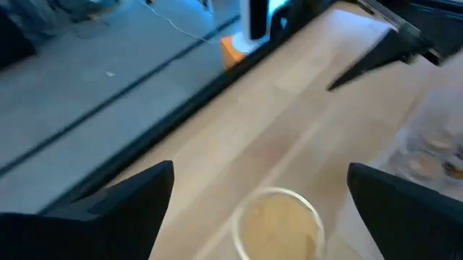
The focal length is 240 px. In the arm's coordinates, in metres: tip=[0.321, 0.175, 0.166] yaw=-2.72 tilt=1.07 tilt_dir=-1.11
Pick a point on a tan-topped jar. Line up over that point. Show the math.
Tan-topped jar: pixel (278, 224)
Going straight down, the gripper lands at: (256, 224)
Gap right in the image ≈ 0.016 m
Gap up in the image ≈ -0.001 m
Image right, in the arm's axes = (cos(yaw), sin(yaw)) = (cos(-2.72), sin(-2.72)) = (-0.912, -0.409)
Image up, in the arm's axes = (-sin(yaw), cos(yaw)) = (0.409, -0.912)
Move = gap right * image right + gap up * image up = 0.016 * (-0.912, -0.409) + (-0.001) * (0.409, -0.912) = (-0.015, -0.006) m
Goal = tip + move = (0.321, 0.175) + (-0.015, -0.006) = (0.306, 0.169) m
Distance to move = sqrt((-0.015)^2 + (-0.006)^2) = 0.016 m
Lined up before the move (within 0.02 m)? 0.016 < 0.02, so yes
